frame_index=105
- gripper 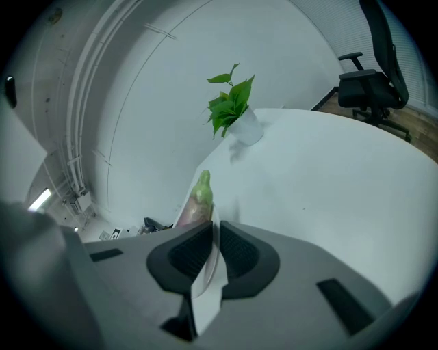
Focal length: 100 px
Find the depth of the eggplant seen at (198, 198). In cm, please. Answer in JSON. {"value_cm": 11.9}
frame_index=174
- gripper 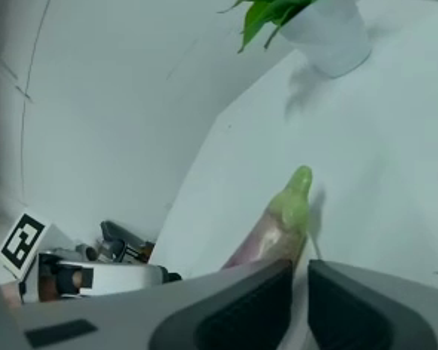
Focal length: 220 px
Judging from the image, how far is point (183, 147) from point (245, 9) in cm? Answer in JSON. {"value_cm": 113.3}
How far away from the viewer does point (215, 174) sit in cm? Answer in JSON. {"value_cm": 41.6}
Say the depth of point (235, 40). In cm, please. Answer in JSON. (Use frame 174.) {"value_cm": 118.5}
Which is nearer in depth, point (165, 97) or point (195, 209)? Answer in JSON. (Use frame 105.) {"value": "point (195, 209)"}
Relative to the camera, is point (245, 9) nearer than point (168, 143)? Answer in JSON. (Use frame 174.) {"value": true}
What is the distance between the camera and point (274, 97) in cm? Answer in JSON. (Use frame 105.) {"value_cm": 99.7}
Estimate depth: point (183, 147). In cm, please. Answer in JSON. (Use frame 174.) {"value_cm": 188.1}
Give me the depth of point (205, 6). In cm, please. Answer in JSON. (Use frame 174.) {"value_cm": 109.9}
